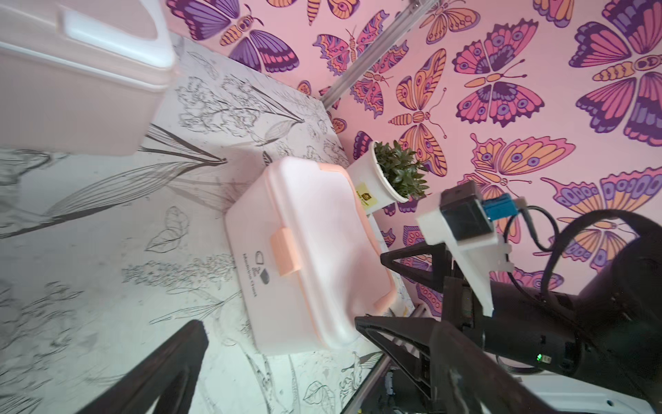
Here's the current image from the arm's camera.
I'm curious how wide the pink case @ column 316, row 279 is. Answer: Looks like 20.1 centimetres.
